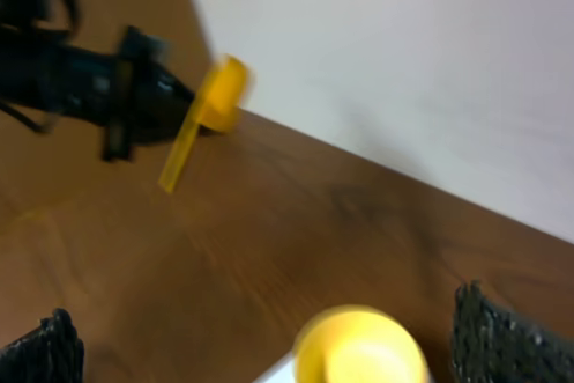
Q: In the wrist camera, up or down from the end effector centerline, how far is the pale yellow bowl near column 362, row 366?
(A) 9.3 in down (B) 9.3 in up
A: A
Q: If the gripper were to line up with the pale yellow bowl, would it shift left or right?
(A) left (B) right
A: B
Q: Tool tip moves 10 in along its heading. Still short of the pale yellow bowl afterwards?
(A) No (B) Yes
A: A
